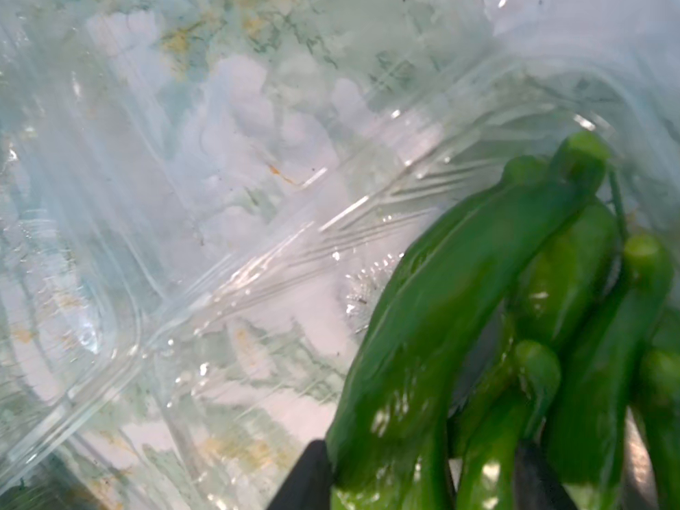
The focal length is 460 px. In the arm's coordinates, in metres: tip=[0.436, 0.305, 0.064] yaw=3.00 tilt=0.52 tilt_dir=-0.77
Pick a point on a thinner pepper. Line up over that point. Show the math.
Thinner pepper: pixel (485, 500)
Spot straight below the gripper: (407, 467)
Gap right in the image ≈ 0.017 m
Gap up in the image ≈ -0.001 m
Image right, in the arm's axes = (cos(yaw), sin(yaw)) = (cos(3.00), sin(3.00)) = (-0.990, 0.141)
Image up, in the arm's axes = (-sin(yaw), cos(yaw)) = (-0.141, -0.990)
Move = gap right × image right + gap up × image up = 0.017 × (-0.990, 0.141) + (-0.001) × (-0.141, -0.990) = (-0.017, 0.003) m
Target = tip + move = (0.436, 0.305) + (-0.017, 0.003) = (0.419, 0.308) m
Length of the move = √((-0.017)² + 0.003²) = 0.017 m
Lined up before the move (within 0.02 m)? 0.017 < 0.02, so yes
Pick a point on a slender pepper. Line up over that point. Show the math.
Slender pepper: pixel (585, 423)
Spot straight below the gripper: (407, 467)
Gap right in the image ≈ 0.033 m
Gap up in the image ≈ 0.010 m
Image right, in the arm's axes = (cos(yaw), sin(yaw)) = (cos(3.00), sin(3.00)) = (-0.990, 0.141)
Image up, in the arm's axes = (-sin(yaw), cos(yaw)) = (-0.141, -0.990)
Move = gap right × image right + gap up × image up = 0.033 × (-0.990, 0.141) + 0.010 × (-0.141, -0.990) = (-0.034, -0.005) m
Target = tip + move = (0.436, 0.305) + (-0.034, -0.005) = (0.402, 0.300) m
Length of the move = √((-0.034)² + (-0.005)²) = 0.034 m
Lined up before the move (within 0.02 m)? 0.034 ≥ 0.02, so no
